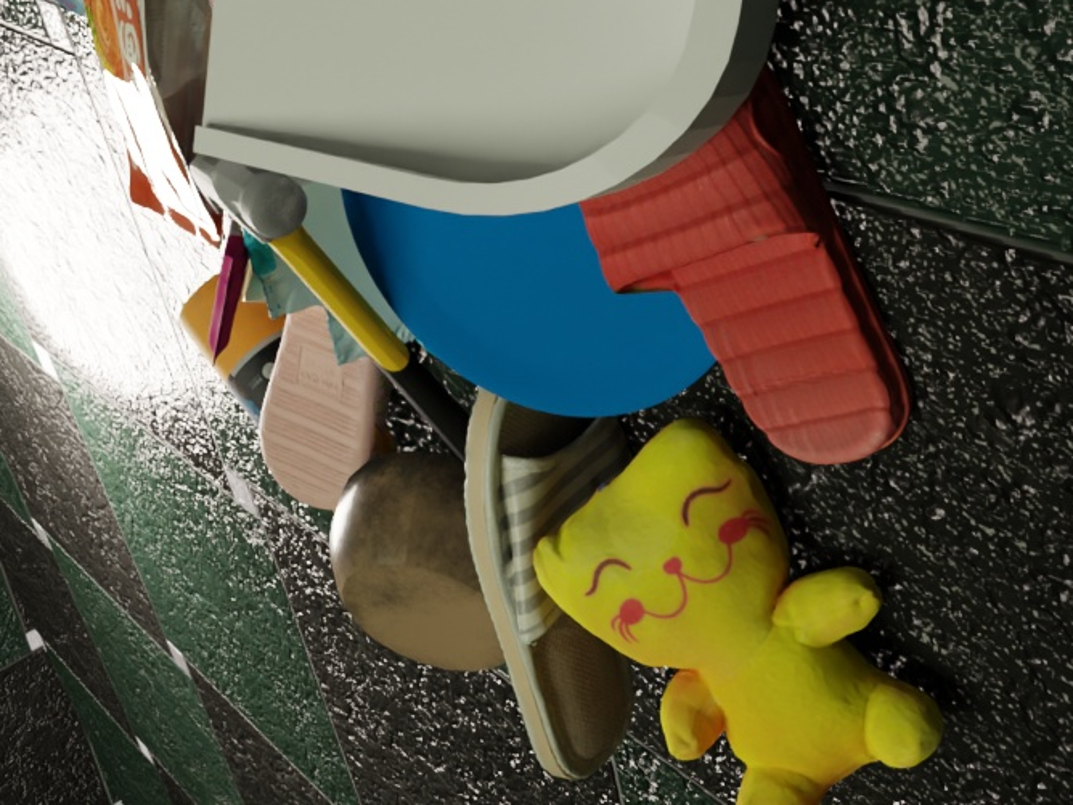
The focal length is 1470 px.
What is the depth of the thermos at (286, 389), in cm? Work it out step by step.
Edge pixels: (203, 281), (335, 505)
Physical span across the view ≈ 19.5 cm
Apparent span = √((335 - 203)² + (505 - 281)²) = 260 px
Distance = focal length · physical span / apparent span = 1470 · 19.5 / 260 = 110.2 cm
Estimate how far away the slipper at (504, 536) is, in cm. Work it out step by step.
Edge pixels: (546, 414), (548, 773)
Physical span across the view ≈ 20.3 cm
Apparent span = √((548 - 546)² + (773 - 414)²) = 359 px
Distance = focal length · physical span / apparent span = 1470 · 20.3 / 359 = 83.1 cm
